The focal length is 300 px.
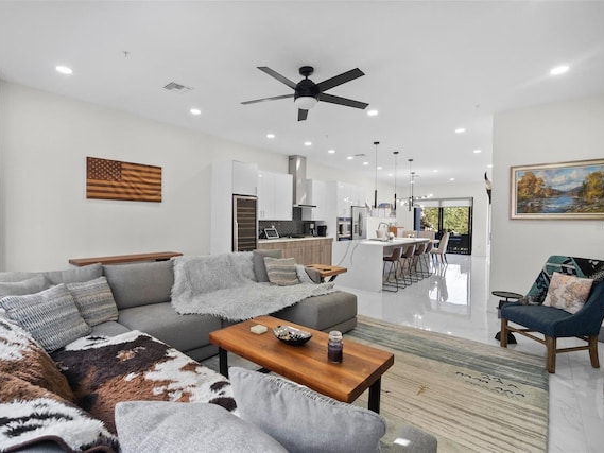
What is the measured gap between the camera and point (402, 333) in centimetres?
353

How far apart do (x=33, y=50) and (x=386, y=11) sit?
3.24 m

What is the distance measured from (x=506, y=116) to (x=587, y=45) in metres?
1.64

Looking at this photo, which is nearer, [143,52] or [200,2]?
[200,2]

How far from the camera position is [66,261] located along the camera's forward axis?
391cm

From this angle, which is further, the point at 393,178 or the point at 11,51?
the point at 393,178

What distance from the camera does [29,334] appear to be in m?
1.71

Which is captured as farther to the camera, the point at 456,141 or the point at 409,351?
the point at 456,141

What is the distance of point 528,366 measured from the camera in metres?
2.83

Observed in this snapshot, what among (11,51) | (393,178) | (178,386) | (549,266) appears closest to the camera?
(178,386)

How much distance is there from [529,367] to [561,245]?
6.56ft

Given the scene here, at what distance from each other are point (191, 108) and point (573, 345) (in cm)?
556

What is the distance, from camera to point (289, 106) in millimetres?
4184

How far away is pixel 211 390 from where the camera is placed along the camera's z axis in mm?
1460

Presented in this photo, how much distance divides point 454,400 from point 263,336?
4.88 ft

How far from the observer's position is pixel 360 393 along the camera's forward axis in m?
1.62

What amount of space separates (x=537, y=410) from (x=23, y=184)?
5.54m

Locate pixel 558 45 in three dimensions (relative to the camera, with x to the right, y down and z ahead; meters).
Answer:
(2.23, -1.58, 2.68)

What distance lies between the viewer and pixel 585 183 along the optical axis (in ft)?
12.5

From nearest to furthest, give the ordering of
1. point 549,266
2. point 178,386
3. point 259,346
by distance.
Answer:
point 178,386
point 259,346
point 549,266

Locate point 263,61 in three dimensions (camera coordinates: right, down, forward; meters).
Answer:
(-0.38, -1.64, 2.98)

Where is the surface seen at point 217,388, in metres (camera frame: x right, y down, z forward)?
(-0.42, 0.80, 1.48)

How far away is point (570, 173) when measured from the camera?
12.8ft
